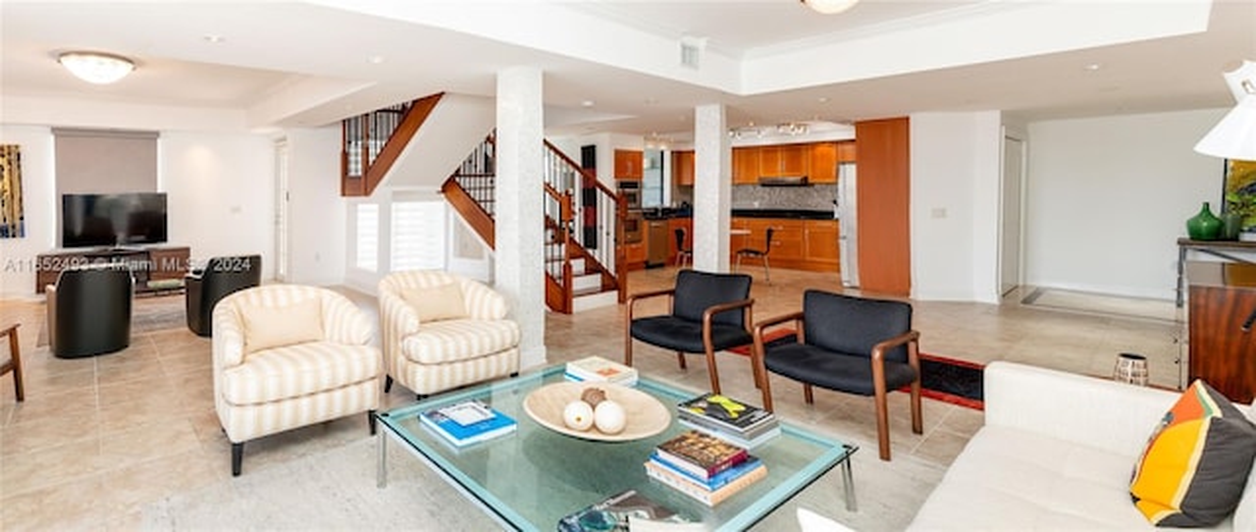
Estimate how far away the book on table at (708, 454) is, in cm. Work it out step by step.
Endpoints: (656, 449), (749, 456)
Physical span: about 32.7 cm
Span in pixels = sqrt((749 - 656)^2 + (456 - 449)^2) = 93 px
Focal length: about 640 px
Distance = focal length * physical span / span in pixels = 640 * 32.7 / 93 = 225.0 cm
